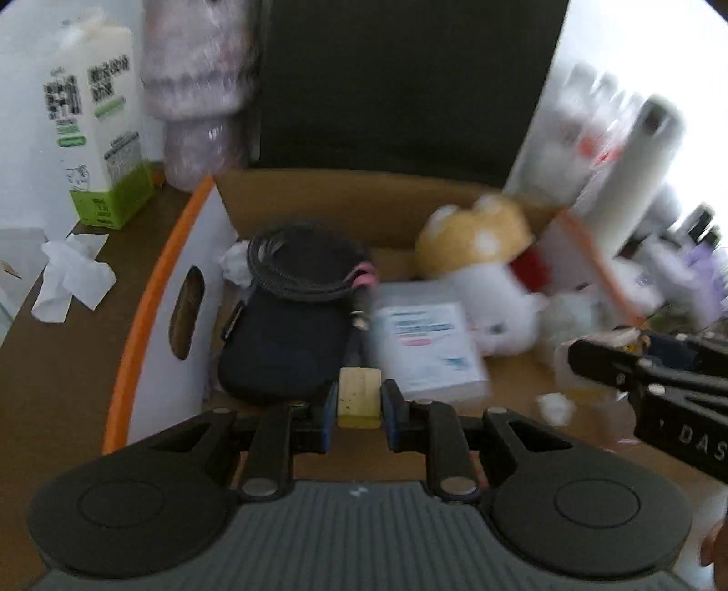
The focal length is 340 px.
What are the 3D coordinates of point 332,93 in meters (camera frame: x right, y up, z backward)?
(-0.026, 0.185, -0.257)

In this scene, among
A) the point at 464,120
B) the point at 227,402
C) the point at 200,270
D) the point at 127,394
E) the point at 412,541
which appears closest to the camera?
the point at 412,541

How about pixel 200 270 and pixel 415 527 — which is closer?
pixel 415 527

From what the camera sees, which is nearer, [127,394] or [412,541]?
[412,541]

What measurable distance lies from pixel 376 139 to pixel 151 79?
22.9 centimetres

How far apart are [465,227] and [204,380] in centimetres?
20.6

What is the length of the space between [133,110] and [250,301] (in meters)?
0.243

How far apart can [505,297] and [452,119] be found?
0.173 m

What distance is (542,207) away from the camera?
0.286 m

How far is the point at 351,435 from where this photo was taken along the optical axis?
0.193 metres

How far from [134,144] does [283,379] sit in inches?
11.31

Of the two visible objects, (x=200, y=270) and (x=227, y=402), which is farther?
(x=200, y=270)

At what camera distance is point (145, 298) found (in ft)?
0.503

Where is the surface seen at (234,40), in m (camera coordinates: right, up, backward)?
(-0.114, 0.235, -0.219)

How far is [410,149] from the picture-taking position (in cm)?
29.8

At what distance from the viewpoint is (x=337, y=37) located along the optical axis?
0.216 m

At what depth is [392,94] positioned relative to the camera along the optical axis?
257 mm

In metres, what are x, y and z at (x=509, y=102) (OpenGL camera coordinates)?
(0.136, 0.186, -0.251)

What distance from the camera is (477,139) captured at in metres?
0.284

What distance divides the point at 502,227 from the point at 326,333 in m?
0.156

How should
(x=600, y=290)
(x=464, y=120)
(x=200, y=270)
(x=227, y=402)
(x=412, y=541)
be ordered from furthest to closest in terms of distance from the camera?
(x=464, y=120) > (x=600, y=290) > (x=200, y=270) > (x=227, y=402) > (x=412, y=541)

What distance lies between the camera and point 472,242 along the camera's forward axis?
23.0cm

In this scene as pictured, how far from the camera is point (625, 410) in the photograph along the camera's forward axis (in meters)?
0.192
